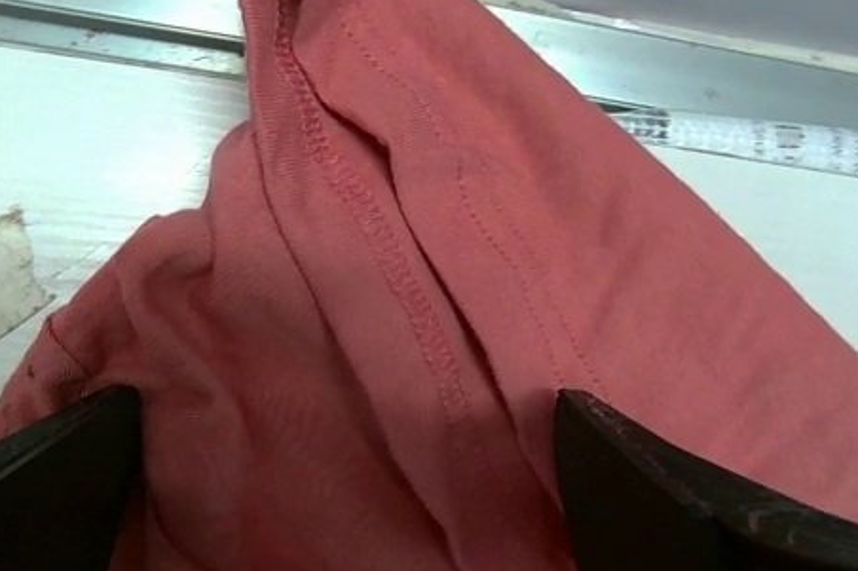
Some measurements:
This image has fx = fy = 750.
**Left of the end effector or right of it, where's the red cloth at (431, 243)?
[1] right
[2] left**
1

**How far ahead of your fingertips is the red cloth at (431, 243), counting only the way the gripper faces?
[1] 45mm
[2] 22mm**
2

